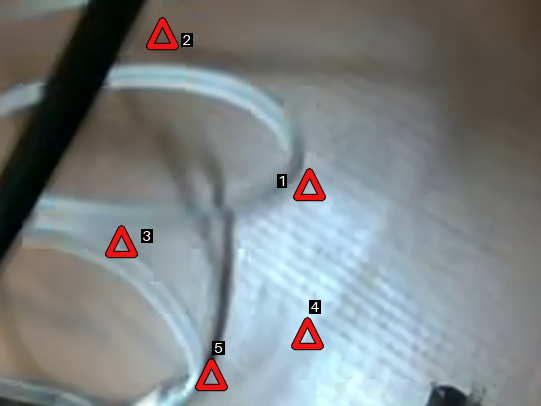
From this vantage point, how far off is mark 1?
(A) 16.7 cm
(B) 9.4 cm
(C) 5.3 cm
(A)

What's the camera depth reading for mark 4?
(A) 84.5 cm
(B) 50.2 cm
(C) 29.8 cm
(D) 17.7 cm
(D)

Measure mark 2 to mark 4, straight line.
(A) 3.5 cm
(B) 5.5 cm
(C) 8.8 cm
(C)

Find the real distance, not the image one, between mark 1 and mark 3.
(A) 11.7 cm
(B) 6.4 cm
(B)

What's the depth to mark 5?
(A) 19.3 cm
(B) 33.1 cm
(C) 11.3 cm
(A)

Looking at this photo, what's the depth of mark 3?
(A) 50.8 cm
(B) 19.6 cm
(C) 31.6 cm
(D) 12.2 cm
(B)

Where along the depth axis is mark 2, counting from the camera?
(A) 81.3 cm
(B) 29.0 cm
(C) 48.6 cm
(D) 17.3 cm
(D)

